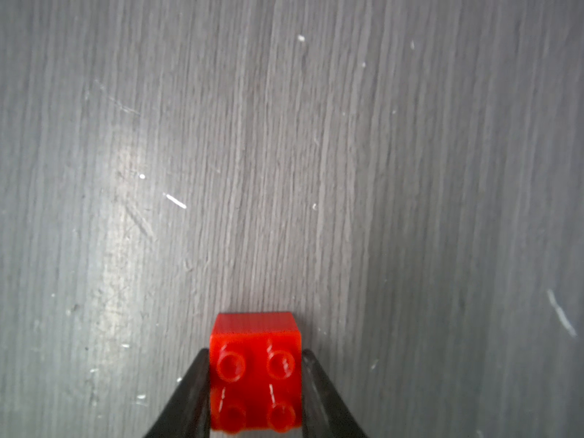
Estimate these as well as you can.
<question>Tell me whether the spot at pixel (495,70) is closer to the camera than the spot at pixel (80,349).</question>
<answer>No</answer>
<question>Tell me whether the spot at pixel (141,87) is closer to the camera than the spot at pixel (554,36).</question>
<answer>Yes</answer>
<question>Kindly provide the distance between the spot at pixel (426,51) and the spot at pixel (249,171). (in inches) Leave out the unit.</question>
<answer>3.4</answer>
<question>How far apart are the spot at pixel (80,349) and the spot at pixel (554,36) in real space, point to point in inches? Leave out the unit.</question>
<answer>9.1</answer>
